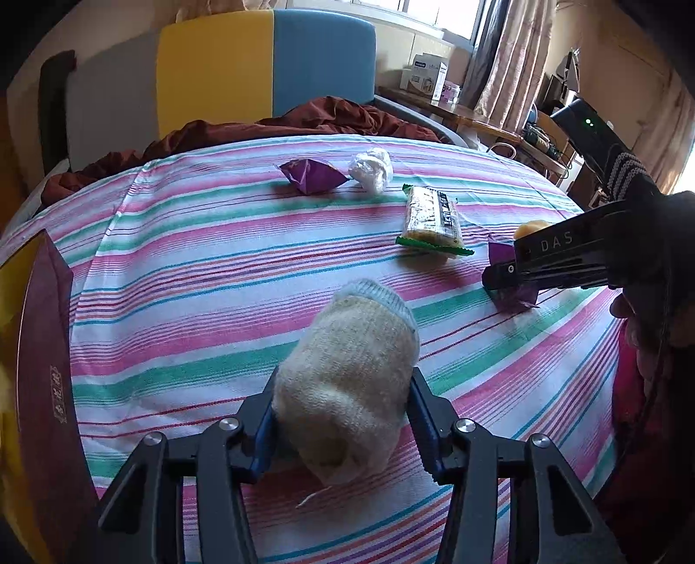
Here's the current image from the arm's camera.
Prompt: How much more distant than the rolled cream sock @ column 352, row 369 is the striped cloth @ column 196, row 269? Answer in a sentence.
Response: The camera's distance to the striped cloth @ column 196, row 269 is greater than its distance to the rolled cream sock @ column 352, row 369 by 72 millimetres.

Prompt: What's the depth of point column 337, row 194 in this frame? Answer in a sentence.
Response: In camera coordinates, point column 337, row 194 has a depth of 244 millimetres.

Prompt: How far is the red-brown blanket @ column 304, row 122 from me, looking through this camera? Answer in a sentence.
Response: Along the camera's viewing axis, the red-brown blanket @ column 304, row 122 is 440 millimetres out.

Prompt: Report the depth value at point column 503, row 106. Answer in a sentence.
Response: In camera coordinates, point column 503, row 106 has a depth of 1039 millimetres.

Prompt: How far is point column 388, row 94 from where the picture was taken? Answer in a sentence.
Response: Measured from the camera, point column 388, row 94 is 916 millimetres away.

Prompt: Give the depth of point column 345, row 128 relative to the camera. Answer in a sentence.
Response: Point column 345, row 128 lies at roughly 496 millimetres from the camera.

